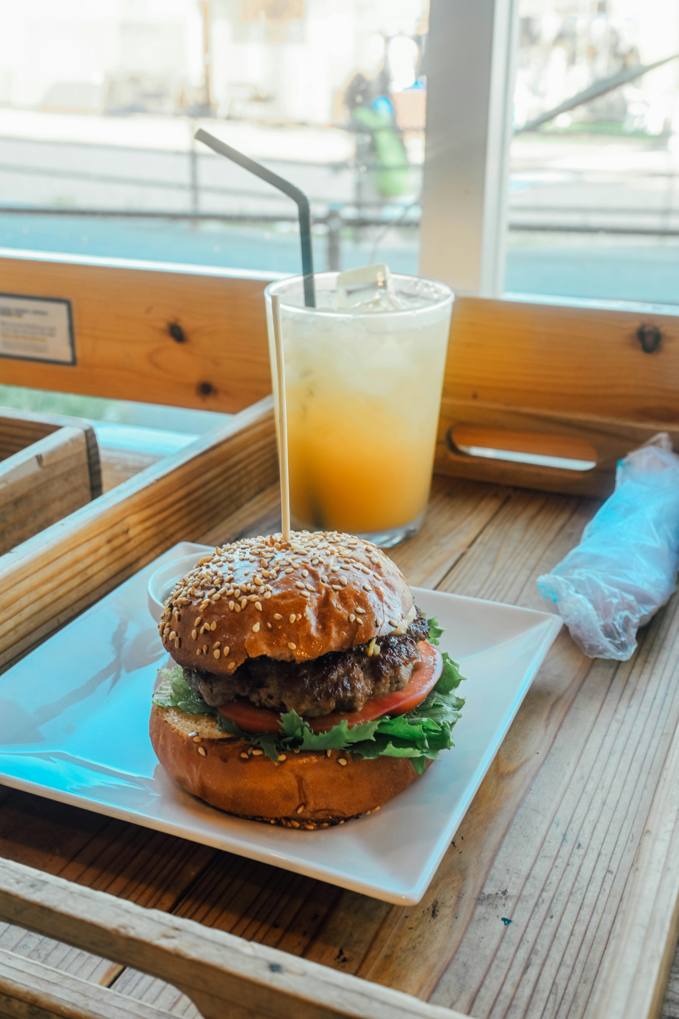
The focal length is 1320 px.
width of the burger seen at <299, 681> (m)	0.12
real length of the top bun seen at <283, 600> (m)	0.10
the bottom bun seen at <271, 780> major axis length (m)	0.09
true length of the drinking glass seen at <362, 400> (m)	0.13
